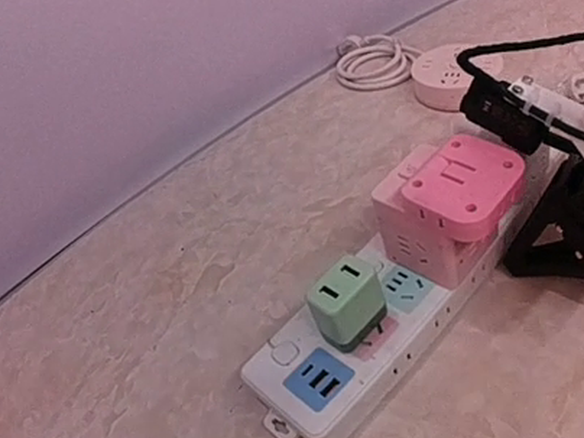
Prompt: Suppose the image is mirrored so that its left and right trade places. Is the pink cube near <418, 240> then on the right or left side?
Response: left

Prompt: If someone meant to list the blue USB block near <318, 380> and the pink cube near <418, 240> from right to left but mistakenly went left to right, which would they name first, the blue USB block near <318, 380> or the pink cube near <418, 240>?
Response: the blue USB block

